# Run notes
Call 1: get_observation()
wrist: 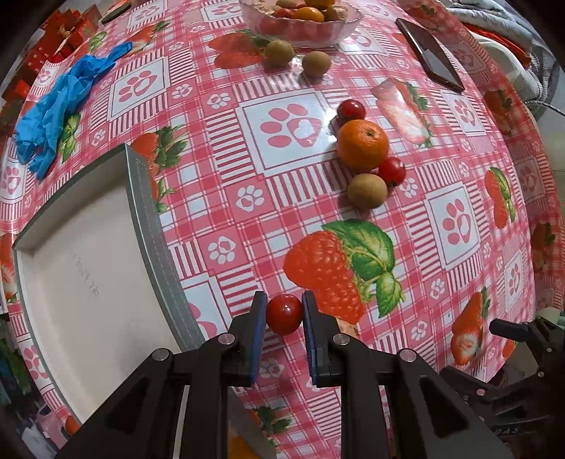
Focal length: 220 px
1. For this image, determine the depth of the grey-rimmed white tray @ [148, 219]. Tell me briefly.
0.121 meters, roughly.
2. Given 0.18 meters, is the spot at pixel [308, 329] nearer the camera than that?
yes
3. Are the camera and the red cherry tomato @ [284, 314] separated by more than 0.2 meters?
no
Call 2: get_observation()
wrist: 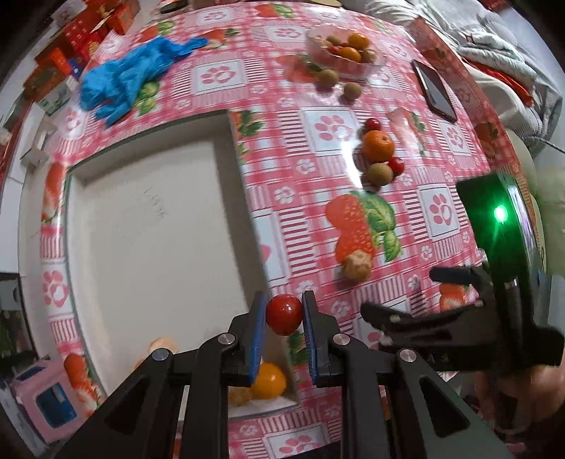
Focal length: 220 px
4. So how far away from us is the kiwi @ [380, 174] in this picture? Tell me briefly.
0.212 meters.
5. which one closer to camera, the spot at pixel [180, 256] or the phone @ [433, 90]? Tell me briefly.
The spot at pixel [180, 256] is closest.
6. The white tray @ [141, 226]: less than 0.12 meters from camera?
no
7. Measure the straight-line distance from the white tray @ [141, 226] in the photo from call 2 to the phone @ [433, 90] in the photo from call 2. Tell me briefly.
~0.528 meters
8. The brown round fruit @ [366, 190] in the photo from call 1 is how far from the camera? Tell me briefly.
Close to 0.137 meters.
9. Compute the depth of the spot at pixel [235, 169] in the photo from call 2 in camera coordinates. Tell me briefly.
About 0.209 meters.
